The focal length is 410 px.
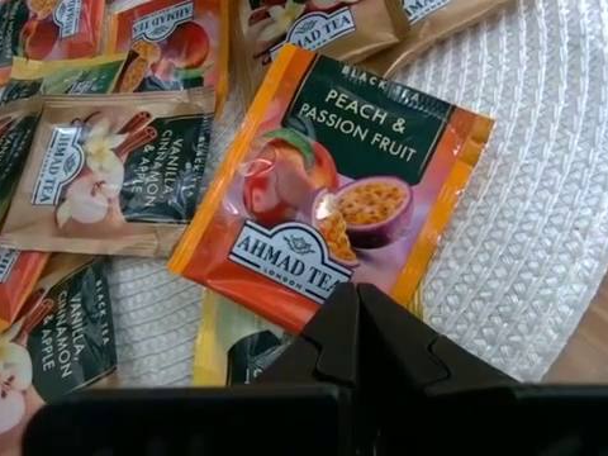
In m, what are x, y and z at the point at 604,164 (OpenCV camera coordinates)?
(0.079, -0.017, 0.104)

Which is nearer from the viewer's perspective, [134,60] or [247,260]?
[247,260]

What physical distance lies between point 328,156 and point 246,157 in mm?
23

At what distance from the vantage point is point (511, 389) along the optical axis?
0.116ft

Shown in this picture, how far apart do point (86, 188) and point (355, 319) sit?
0.385 feet

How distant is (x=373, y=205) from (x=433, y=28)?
0.231ft

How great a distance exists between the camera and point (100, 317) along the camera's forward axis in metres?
0.131

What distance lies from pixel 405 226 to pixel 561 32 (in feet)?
0.266

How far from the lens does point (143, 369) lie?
4.77 inches

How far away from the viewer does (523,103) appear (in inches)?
4.58

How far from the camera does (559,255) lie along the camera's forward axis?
0.098 m

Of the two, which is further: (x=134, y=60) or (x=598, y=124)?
(x=134, y=60)

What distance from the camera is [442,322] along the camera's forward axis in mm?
100

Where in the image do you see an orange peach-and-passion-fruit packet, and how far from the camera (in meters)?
[335, 190], 0.108 meters

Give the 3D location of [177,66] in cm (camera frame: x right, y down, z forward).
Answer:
(-5.1, -6.5, 16.7)

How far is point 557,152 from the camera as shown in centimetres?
10.8

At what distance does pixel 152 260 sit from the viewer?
133 mm
